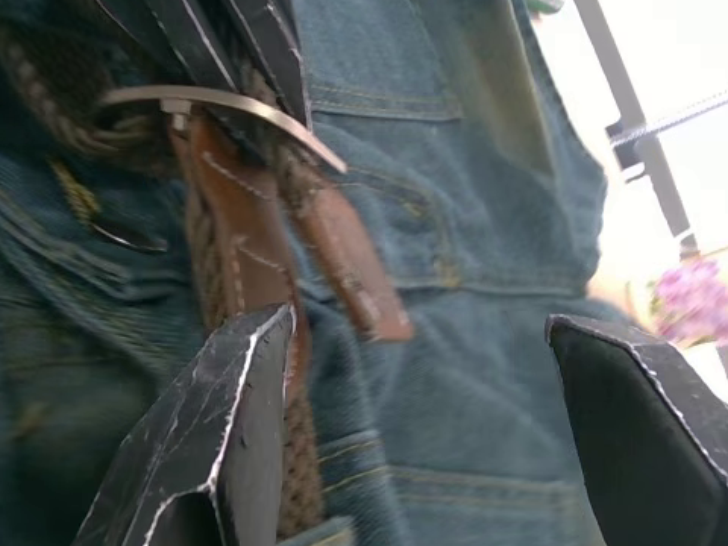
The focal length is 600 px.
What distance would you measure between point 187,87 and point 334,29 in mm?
142

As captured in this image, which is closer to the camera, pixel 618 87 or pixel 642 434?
pixel 642 434

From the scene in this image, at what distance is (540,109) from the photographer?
0.336 m

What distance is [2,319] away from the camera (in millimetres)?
105

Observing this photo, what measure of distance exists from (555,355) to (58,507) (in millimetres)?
89

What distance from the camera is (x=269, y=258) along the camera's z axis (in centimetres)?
11.8

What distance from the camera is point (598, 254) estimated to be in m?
0.355

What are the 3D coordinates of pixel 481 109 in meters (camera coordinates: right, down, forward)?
(0.063, -0.087, 0.314)

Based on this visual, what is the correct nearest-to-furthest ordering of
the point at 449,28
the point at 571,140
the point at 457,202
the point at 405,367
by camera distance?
1. the point at 405,367
2. the point at 457,202
3. the point at 449,28
4. the point at 571,140

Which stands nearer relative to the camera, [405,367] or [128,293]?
[128,293]

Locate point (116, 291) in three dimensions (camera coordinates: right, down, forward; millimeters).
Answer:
(-49, 4, 121)

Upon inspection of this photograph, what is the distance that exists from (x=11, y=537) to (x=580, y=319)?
98mm

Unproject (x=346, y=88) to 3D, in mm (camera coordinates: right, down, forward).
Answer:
(-6, -69, 222)

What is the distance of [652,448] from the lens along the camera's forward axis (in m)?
0.068

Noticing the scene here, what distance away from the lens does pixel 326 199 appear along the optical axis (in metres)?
0.123

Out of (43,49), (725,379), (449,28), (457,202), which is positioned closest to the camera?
(43,49)

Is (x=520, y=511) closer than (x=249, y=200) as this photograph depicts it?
No

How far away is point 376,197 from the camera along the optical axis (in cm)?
20.7

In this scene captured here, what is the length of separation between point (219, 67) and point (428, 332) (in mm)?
126

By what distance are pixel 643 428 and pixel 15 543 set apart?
0.320ft

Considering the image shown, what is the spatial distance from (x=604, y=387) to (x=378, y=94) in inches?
7.26

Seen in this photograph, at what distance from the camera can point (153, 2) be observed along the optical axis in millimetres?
99

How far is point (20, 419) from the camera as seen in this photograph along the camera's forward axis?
0.337ft
